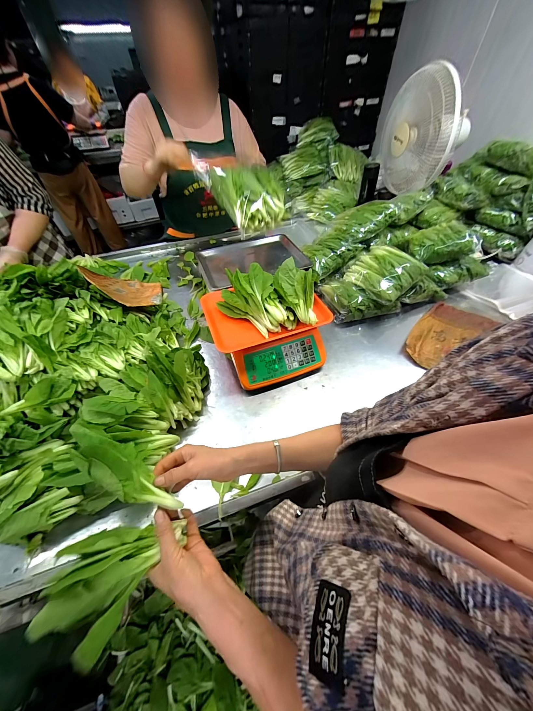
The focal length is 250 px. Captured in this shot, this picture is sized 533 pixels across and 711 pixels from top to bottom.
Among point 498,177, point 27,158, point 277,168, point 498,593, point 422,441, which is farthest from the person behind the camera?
point 27,158

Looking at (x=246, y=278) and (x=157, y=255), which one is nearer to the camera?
(x=246, y=278)

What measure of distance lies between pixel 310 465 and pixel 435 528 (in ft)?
0.794

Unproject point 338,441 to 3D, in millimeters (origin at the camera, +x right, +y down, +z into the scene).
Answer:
(115, 136, 391)

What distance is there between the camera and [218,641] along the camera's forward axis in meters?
0.264

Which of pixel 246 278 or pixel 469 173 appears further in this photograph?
pixel 469 173

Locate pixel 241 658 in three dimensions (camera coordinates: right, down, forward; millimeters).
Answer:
(-27, 318, 259)

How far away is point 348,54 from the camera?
1.080 meters

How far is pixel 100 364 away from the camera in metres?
0.557

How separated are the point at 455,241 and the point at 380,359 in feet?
1.505

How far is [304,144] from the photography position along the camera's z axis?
1219mm

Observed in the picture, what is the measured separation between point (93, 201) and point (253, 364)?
8.189 ft

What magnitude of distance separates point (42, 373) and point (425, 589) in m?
0.685

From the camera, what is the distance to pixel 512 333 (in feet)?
0.706

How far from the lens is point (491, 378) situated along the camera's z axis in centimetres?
18.1

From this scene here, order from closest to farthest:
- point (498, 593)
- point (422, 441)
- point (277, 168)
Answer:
point (498, 593)
point (422, 441)
point (277, 168)

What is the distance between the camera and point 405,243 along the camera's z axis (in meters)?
0.862

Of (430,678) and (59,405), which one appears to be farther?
(59,405)

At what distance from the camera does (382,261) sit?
743 mm

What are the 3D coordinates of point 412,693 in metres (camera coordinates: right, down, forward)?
(0.074, 0.172, 0.125)

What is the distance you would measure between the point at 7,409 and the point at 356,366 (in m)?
0.778

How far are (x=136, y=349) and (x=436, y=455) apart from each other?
0.640 metres

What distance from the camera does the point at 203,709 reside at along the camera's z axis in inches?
23.86
